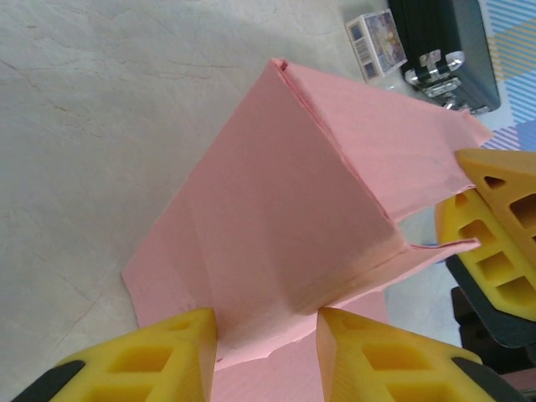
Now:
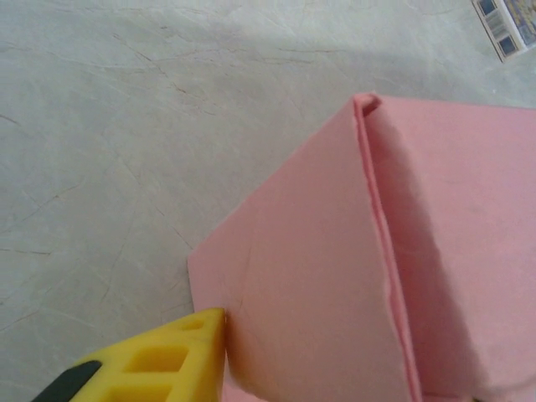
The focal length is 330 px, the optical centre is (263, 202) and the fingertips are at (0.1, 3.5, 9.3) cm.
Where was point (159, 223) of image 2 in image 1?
[40, 270]
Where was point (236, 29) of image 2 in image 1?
[125, 36]
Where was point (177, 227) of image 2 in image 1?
[63, 272]
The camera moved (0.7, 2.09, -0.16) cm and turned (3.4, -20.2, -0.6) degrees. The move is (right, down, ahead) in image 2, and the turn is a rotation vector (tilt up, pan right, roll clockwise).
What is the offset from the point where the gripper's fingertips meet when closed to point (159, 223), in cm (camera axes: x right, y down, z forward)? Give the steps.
In image 1: (40, 270)
Lens distortion: small
With the camera's turn undone = (40, 270) rotated by (-3.4, 20.2, 0.6) degrees = (179, 278)
Shift in y = 278 − 223 = 55 px
Pixels from centre = 278 − 202 = 76 px
Depth = (focal length × move down − pixels from centre × move ahead) / shift = (330 × 2.09 − 76 × (-0.16)) / 55 = (689.7 − (-12.16)) / 55 = 701.86 / 55 = 12.8 cm
Right of the camera = (x − centre x) × depth / focal length = (159 − 263) × 12.8 / 330 = -4.0 cm
Down from the camera = (y − centre y) × depth / focal length = (223 − 202) × 12.8 / 330 = 0.8 cm
Offset = (right, down, depth) − fingertips = (-4.0, 0.8, 12.8) − (0.1, 3.5, 9.3) = (-4.1, -2.7, 3.5) cm
Is that point where the fingertips would close? no
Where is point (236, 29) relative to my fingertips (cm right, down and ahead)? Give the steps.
In image 1: (125, 36)
Lens distortion: small
With the camera's turn undone = (125, 36) rotated by (-3.4, 20.2, 0.6) degrees = (252, 70)
Shift in y = 70 − 29 = 41 px
Pixels from centre = 70 − 202 = -132 px
Depth = (focal length × move down − pixels from centre × move ahead) / shift = (330 × 2.09 − (-132) × (-0.16)) / 41 = (689.7 − 21.12) / 41 = 668.58 / 41 = 16.3 cm
Right of the camera = (x − centre x) × depth / focal length = (236 − 263) × 16.3 / 330 = -1.3 cm
Down from the camera = (y − centre y) × depth / focal length = (29 − 202) × 16.3 / 330 = -8.5 cm
Offset = (right, down, depth) − fingertips = (-1.3, -8.5, 16.3) − (0.1, 3.5, 9.3) = (-1.4, -12.0, 7.0) cm
Is that point where the fingertips would close? no
